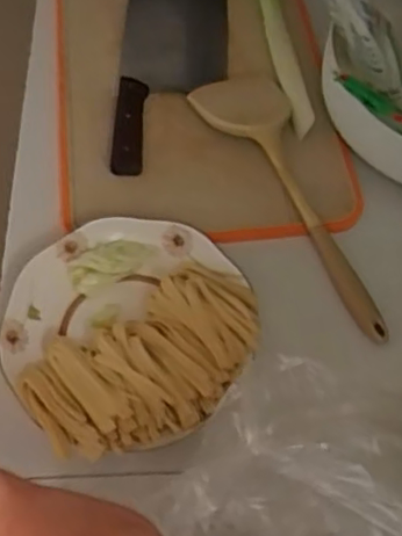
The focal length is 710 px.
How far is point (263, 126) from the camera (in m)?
0.666
